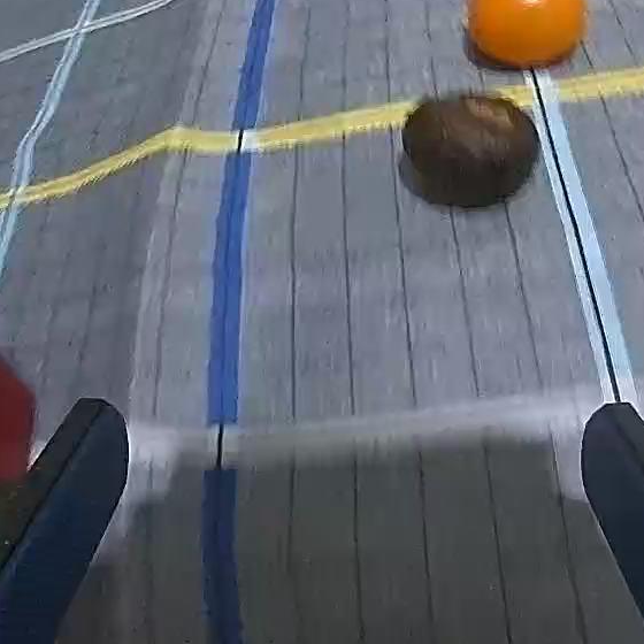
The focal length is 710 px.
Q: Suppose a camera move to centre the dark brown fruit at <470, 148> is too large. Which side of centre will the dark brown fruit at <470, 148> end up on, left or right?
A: Left.
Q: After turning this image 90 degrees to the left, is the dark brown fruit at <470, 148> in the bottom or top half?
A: Top.
